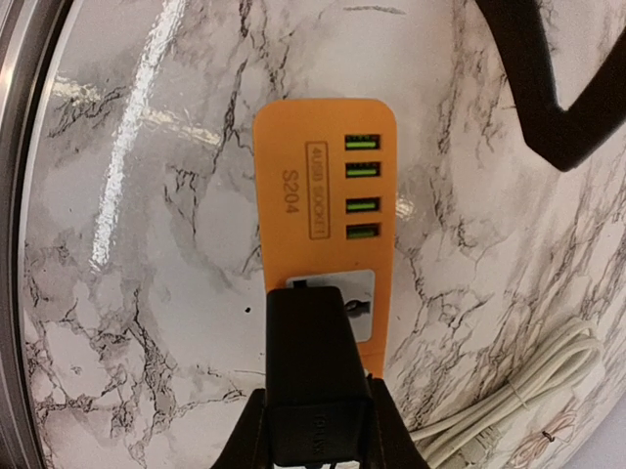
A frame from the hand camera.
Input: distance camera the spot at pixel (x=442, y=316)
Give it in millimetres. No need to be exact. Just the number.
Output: 177
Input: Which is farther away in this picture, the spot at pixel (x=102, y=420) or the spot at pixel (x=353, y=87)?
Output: spot at pixel (x=102, y=420)
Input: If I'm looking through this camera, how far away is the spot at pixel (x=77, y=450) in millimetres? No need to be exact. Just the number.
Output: 174
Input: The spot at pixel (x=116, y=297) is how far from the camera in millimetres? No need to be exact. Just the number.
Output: 143
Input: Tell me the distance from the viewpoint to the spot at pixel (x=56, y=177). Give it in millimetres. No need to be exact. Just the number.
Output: 121
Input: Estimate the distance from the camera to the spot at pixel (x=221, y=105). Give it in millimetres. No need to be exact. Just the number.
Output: 125
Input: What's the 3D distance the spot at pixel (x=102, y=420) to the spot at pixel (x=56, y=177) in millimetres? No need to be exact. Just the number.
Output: 154
